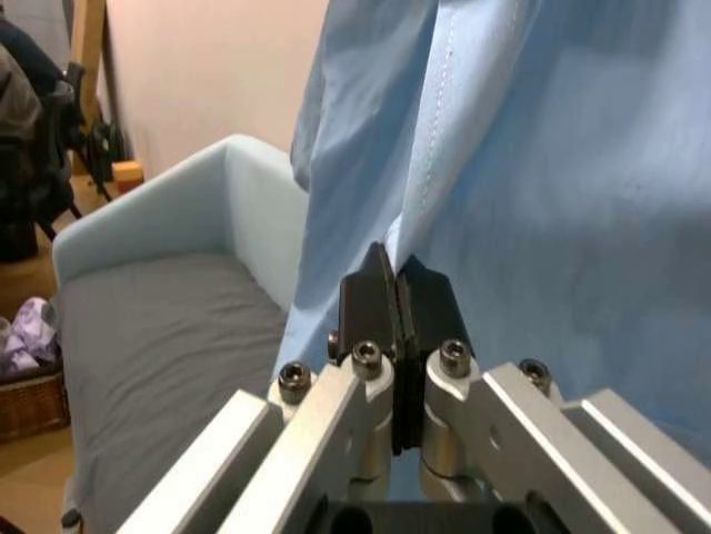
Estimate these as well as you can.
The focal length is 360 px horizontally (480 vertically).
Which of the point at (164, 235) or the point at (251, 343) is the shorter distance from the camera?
the point at (251, 343)
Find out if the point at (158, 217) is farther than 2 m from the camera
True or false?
false
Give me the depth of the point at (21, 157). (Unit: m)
1.61 m
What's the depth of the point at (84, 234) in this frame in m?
1.35 m
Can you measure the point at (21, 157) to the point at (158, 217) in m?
0.74 m
